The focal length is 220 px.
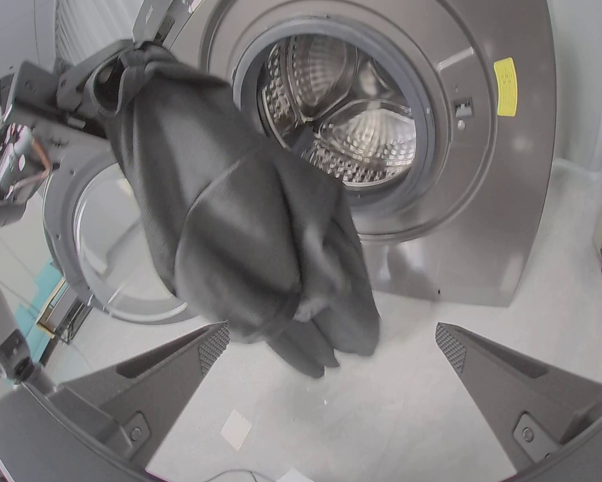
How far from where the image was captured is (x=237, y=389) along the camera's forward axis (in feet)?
2.008

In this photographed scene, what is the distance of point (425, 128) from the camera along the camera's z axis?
0.667 feet

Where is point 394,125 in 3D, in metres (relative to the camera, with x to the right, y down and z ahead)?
(0.234, -0.291, 0.485)

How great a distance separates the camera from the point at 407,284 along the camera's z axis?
1.583 feet

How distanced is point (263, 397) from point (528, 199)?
71.4cm

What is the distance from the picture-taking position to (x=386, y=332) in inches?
20.25

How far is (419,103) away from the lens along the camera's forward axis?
18.5 cm

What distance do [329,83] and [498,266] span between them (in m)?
0.561

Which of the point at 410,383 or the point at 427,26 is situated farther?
the point at 410,383

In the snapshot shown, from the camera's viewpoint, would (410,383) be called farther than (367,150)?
No

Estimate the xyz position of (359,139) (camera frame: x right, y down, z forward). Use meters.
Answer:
(0.158, -0.279, 0.559)

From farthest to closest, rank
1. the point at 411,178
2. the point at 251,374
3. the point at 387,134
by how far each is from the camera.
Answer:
the point at 251,374
the point at 387,134
the point at 411,178

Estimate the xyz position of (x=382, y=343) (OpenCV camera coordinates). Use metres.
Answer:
(0.191, 0.254, 0.503)

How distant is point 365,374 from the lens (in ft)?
1.559

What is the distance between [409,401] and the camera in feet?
1.265

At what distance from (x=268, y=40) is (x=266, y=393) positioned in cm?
75.4

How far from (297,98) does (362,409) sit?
2.664ft

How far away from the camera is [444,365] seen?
1.287ft

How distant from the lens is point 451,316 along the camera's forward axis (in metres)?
0.449

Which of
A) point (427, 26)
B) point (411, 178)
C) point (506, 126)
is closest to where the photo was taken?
point (427, 26)

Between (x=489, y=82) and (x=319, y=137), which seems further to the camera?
(x=319, y=137)

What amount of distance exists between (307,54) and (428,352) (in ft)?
2.556

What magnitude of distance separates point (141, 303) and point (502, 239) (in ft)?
2.212
